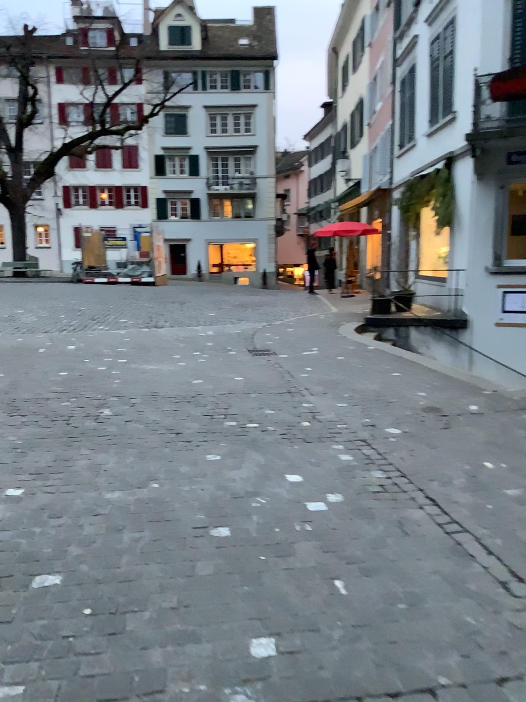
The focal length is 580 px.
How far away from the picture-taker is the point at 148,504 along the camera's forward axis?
3002 millimetres

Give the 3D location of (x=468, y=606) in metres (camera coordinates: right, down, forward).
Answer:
(0.77, 0.98, 2.17)

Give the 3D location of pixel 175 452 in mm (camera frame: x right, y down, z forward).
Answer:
(-572, 722, 3842)

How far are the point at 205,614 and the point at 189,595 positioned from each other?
14cm

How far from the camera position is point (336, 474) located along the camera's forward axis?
3.49 metres

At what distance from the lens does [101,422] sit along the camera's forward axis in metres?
4.45

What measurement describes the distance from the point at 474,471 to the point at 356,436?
94 centimetres

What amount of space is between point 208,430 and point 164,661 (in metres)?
2.52

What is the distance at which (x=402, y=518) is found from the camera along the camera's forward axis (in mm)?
2906

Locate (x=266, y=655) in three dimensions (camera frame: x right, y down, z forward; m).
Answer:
(0.01, 1.01, 1.87)

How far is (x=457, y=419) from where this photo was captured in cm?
461

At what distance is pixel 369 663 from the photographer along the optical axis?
1847 mm

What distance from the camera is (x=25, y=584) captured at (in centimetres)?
225

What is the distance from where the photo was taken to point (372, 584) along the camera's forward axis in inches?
90.7

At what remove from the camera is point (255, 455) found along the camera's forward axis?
3822 millimetres

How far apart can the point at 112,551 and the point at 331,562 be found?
94 cm

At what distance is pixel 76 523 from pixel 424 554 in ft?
5.30
